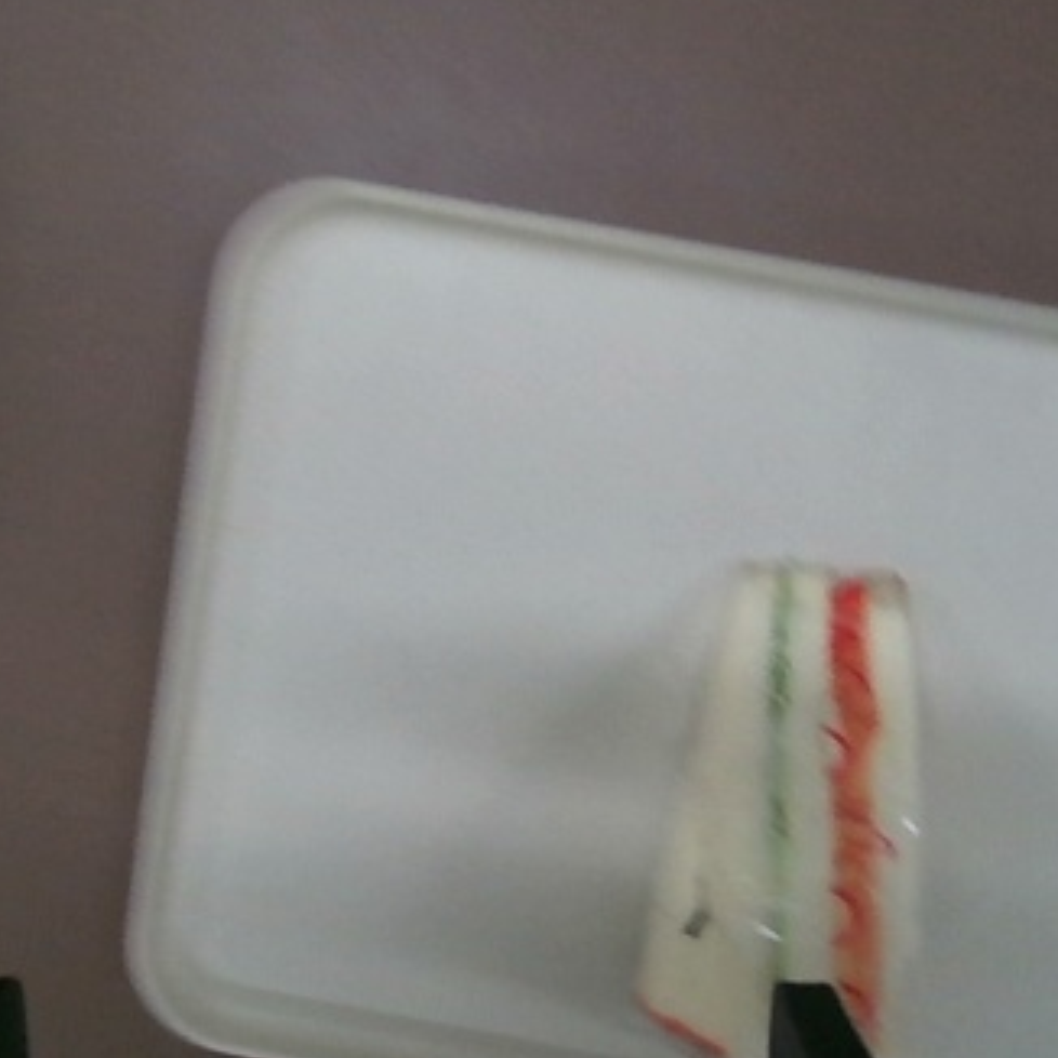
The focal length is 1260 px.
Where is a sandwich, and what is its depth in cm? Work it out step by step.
Location: (793, 838)
Edges: (673, 805), (912, 850)
Size in pixels = √((912 − 673)² + (850 − 805)²) = 243 px
Physical size ≈ 7.3 cm
Depth = focal length × physical size ÷ size in pixels = 1260 × 7.3 ÷ 243 = 37.9 cm
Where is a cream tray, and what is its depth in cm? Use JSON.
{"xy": [430, 611], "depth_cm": 37.5}
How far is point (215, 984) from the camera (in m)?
0.399
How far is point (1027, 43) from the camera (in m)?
0.340
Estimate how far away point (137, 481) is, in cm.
37.6
